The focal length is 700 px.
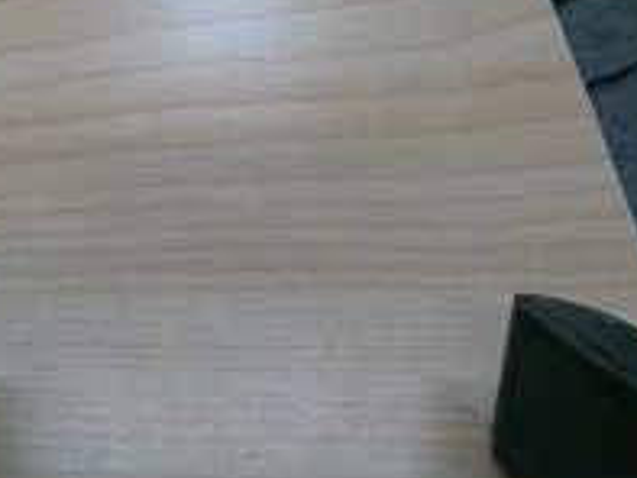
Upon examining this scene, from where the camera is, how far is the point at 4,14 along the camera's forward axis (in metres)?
0.143

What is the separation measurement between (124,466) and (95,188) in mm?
51

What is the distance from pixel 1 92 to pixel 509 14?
10.9 cm

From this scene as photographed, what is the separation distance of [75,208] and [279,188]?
0.037 m

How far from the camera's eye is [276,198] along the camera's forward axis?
12.9 centimetres

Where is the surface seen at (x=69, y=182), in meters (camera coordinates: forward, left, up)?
(0.122, 0.045, 0.011)

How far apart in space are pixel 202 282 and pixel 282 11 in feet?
0.229

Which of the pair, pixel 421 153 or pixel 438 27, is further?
pixel 438 27

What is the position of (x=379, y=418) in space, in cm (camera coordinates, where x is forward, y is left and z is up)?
(11.0, -0.9, -2.7)

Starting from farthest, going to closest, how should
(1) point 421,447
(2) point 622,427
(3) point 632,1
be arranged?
(3) point 632,1
(1) point 421,447
(2) point 622,427

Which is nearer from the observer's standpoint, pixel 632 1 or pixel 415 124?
pixel 415 124

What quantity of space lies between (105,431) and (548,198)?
0.296ft

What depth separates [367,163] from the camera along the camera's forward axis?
137 millimetres

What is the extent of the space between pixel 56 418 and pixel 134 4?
0.306ft

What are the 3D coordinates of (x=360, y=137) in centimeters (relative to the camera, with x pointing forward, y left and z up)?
(14.0, -0.7, 1.9)

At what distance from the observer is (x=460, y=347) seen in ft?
0.391

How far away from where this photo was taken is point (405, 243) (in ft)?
0.422

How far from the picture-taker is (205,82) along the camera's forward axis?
0.141 meters

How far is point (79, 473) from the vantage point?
95mm

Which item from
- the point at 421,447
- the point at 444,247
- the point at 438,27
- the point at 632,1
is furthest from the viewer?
the point at 632,1

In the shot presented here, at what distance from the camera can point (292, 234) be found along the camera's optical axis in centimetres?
12.5

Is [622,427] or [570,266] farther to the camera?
[570,266]

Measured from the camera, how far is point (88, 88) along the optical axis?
5.33 inches
